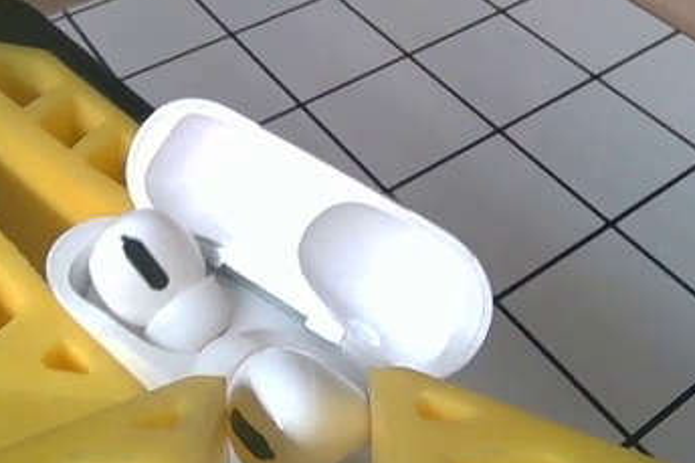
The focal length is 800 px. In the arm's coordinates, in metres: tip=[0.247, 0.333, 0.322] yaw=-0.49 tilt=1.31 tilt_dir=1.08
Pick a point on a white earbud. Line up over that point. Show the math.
White earbud: at (298, 417)
Where the gripper would land: (299, 453)
Error right in the image ≈ 0.000 m
Error up in the image ≈ 0.004 m
Image right, in the arm's axes = (cos(yaw), sin(yaw)) = (cos(-0.49), sin(-0.49)) = (0.882, -0.471)
Image up, in the arm's axes = (-sin(yaw), cos(yaw)) = (0.471, 0.882)
Move = error right × image right + error up × image up = 0.000 × (0.882, -0.471) + 0.004 × (0.471, 0.882) = (0.002, 0.004) m
Target = tip + move = (0.247, 0.333) + (0.002, 0.004) = (0.249, 0.337) m
Length of the move = √(0.002² + 0.004²) = 0.004 m
Lined up before moving (within 0.02 m)? 0.004 < 0.02, so yes
